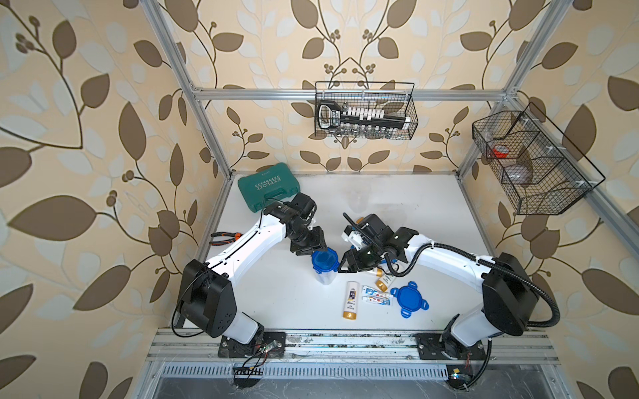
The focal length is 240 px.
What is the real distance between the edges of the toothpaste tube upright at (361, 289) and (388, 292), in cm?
9.7
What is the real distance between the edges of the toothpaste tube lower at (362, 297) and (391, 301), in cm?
9.8
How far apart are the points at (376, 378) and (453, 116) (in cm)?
100.2
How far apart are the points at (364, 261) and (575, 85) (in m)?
0.773
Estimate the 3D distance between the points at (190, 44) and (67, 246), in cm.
70.3
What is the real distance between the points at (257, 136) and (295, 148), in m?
0.179
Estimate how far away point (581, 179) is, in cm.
63.7
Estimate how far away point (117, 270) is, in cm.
63.4
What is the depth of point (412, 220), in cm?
106.5
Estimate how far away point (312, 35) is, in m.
0.805
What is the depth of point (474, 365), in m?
0.726
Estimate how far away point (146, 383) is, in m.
0.703
